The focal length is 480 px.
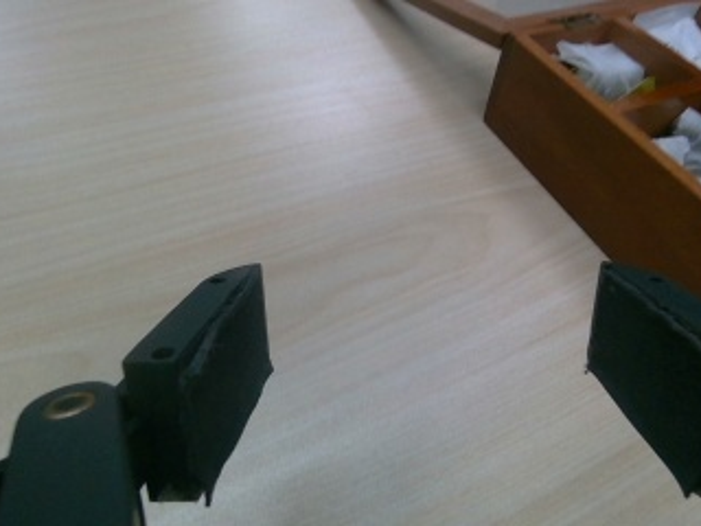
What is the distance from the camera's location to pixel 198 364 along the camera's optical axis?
0.071 m

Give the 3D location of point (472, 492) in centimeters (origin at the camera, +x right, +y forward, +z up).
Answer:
(3.8, 14.6, -7.2)

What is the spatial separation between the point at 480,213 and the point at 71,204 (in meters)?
0.180

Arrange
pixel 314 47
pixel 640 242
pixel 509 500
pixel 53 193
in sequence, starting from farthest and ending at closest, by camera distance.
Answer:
1. pixel 314 47
2. pixel 53 193
3. pixel 640 242
4. pixel 509 500

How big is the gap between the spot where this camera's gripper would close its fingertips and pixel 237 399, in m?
0.049

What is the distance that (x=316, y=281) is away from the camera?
0.192m

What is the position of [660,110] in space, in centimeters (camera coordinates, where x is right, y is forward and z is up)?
(13.1, 19.0, 6.4)

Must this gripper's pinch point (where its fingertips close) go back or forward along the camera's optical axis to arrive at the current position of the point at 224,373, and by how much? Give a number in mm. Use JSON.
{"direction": "back", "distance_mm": 33}

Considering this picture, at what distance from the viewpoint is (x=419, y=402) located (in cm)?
16.3

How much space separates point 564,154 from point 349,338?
127 millimetres

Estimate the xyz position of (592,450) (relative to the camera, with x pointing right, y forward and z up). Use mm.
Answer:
(81, 153, -63)

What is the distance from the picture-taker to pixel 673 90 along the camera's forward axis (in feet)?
0.631

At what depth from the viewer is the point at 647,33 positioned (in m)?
0.220

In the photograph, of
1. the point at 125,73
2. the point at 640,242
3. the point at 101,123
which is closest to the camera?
the point at 640,242

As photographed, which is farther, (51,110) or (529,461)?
(51,110)

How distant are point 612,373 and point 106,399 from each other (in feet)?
0.280

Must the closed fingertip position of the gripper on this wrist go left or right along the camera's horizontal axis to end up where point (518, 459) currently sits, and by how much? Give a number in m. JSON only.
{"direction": "right", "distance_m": 0.037}

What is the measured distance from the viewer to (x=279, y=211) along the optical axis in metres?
0.214

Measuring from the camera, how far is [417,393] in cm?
16.5

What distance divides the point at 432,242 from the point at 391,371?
0.208 feet

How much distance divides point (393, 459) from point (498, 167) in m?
0.152

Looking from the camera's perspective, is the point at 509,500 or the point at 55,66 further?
the point at 55,66

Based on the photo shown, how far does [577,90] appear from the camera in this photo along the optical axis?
0.189m

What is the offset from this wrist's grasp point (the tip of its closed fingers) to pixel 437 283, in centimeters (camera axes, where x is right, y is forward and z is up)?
(1.8, 8.0, -0.1)

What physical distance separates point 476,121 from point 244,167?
127 millimetres

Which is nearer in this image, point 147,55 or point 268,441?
point 268,441

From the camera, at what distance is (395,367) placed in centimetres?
17.0
